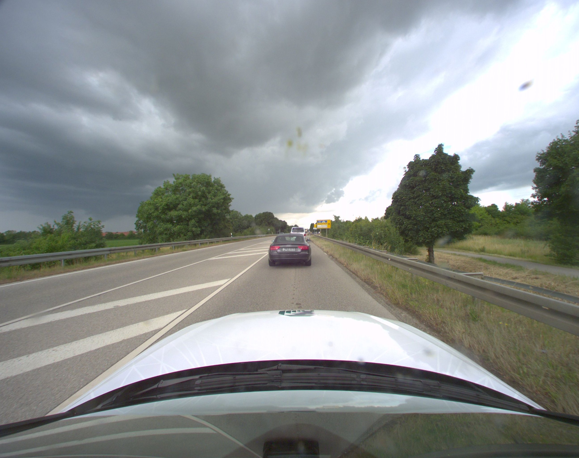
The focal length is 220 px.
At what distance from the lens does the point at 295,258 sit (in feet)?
27.5

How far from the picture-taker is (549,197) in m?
15.8

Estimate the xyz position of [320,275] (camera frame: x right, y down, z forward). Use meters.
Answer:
(0.91, 1.58, 7.19)

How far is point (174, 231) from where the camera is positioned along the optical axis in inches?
985

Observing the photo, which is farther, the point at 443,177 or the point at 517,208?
the point at 517,208

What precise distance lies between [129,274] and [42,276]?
2.88 m

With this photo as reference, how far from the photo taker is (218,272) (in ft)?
26.5

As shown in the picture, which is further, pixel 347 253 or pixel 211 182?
pixel 211 182

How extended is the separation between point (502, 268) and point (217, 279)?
1668 cm

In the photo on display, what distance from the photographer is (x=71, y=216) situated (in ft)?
39.3

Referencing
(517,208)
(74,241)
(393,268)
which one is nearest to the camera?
(393,268)

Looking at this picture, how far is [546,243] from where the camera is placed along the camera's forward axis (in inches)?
674

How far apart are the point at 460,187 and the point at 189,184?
2716 centimetres

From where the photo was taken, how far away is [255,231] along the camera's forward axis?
56.0 metres

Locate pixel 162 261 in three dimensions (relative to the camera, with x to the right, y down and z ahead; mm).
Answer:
(-6807, 1729, 11230)

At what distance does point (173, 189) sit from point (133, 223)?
6.73 m

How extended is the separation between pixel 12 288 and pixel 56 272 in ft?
7.49

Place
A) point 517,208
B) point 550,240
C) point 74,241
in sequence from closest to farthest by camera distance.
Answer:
point 74,241
point 550,240
point 517,208

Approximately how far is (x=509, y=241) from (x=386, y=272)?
4107cm

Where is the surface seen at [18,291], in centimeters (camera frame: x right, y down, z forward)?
(-724, 167, 571)

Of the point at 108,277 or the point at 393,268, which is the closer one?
the point at 393,268

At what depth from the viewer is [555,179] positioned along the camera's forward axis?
13938 millimetres

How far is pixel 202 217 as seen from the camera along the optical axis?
98.4 ft
